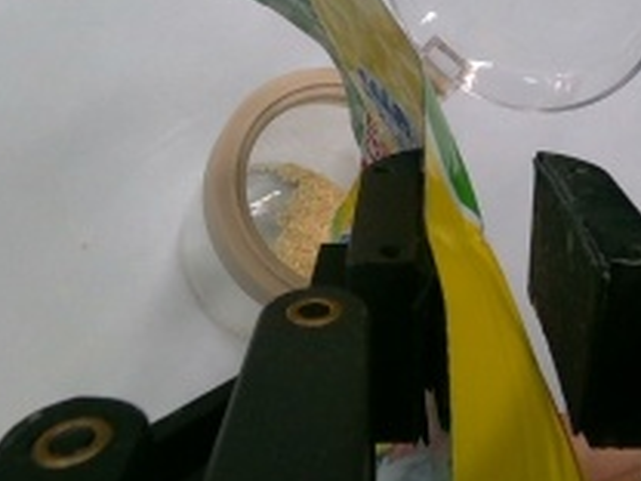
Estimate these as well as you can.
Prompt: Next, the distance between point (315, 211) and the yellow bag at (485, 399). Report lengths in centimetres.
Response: 22.6 centimetres

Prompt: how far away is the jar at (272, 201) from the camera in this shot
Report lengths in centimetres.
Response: 29.3 centimetres

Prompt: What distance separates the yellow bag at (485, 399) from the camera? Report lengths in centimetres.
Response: 7.3 centimetres

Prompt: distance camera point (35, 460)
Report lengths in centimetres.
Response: 6.2 centimetres

